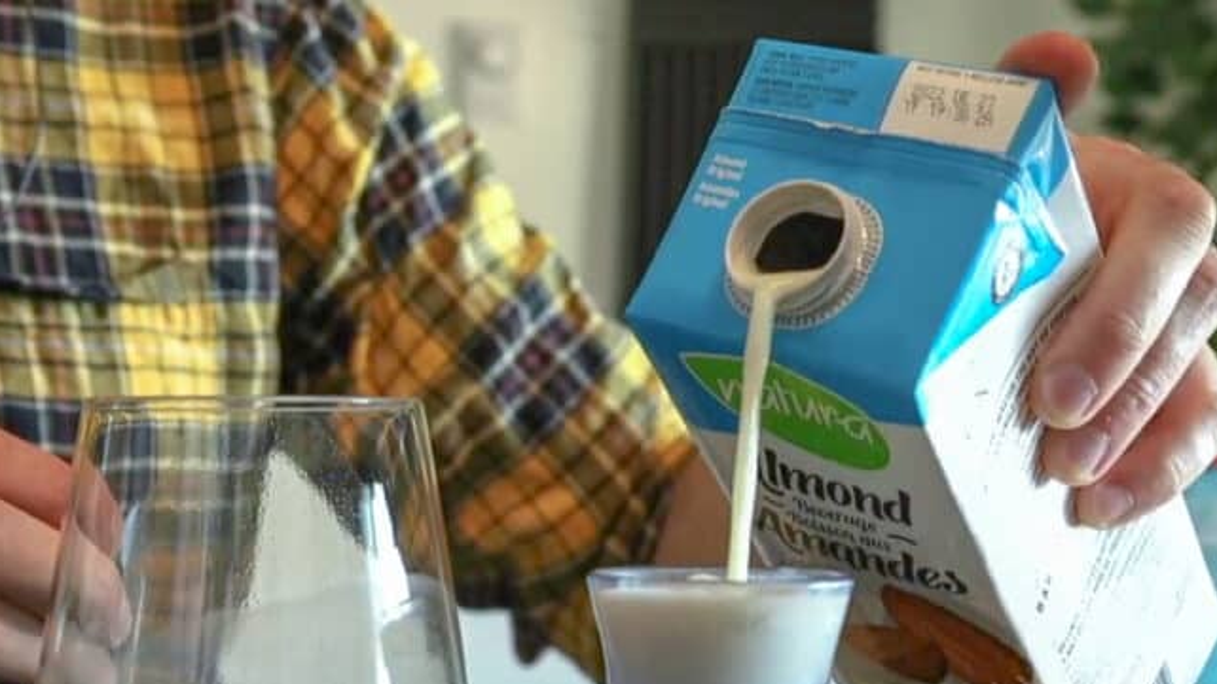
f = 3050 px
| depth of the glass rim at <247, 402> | 63.1 cm |
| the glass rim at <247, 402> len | 7.0 cm |
